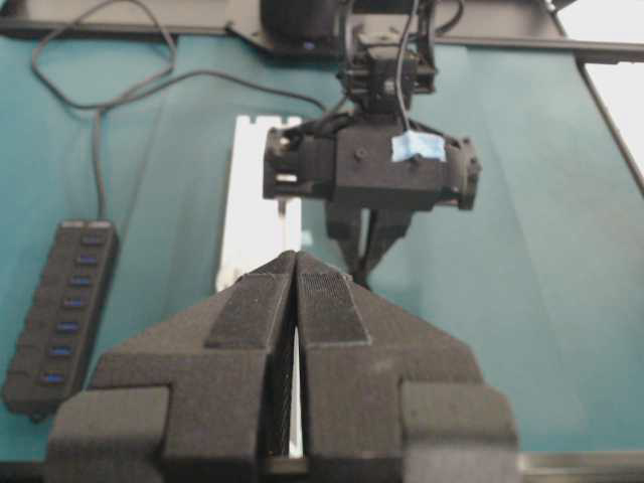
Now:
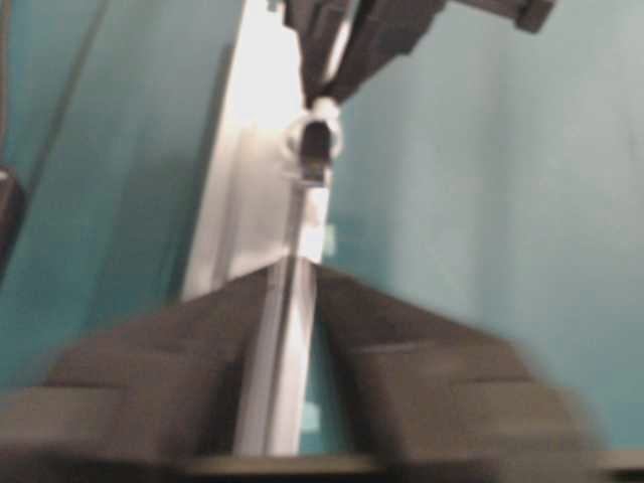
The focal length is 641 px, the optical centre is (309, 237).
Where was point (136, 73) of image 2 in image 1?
[176, 169]
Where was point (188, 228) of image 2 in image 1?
[220, 242]
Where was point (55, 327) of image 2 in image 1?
[149, 300]
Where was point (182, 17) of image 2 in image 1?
[200, 137]
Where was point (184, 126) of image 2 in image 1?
[210, 191]
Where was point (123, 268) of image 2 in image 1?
[184, 266]
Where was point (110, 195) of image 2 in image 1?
[171, 231]
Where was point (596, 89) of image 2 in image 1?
[468, 136]
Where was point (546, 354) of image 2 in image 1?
[456, 279]
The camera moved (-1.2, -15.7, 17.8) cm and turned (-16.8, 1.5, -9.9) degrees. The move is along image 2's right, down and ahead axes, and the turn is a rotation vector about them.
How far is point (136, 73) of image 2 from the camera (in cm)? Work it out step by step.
Same point in image 1: (176, 169)
Lens distortion: small
Without the rotation = (176, 169) rotated by (16.8, -1.5, 9.9) degrees = (178, -60)
Shift in y = -60 − 73 = -133 px
Pixels from centre = -60 − 237 = -297 px
Depth = (focal length × move down − pixels from centre × move ahead) ÷ shift = (641 × (-15.7) − (-297) × 17.8) ÷ (-133) = (-10063.7 − (-5286.6)) ÷ (-133) = -4777.1 ÷ (-133) = 35.9 cm
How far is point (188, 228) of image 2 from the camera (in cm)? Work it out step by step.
Same point in image 1: (220, 242)
Lens distortion: small
Without the rotation = (220, 242) rotated by (16.8, -1.5, 9.9) degrees = (216, 31)
Shift in y = 31 − 228 = -197 px
Pixels from centre = 31 − 237 = -206 px
Depth = (focal length × move down − pixels from centre × move ahead) ÷ shift = (641 × (-15.7) − (-206) × 17.8) ÷ (-197) = (-10063.7 − (-3666.8)) ÷ (-197) = -6396.9 ÷ (-197) = 32.5 cm
